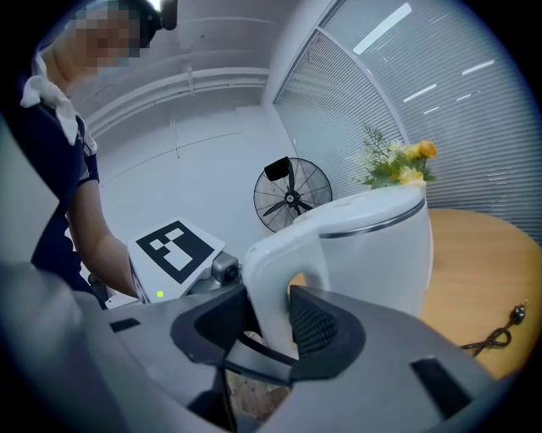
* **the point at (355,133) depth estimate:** 0.76 m
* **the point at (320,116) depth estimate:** 0.93 m
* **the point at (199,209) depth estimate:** 1.26 m
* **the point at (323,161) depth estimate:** 1.15 m
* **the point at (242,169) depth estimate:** 1.42 m
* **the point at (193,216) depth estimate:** 1.24 m
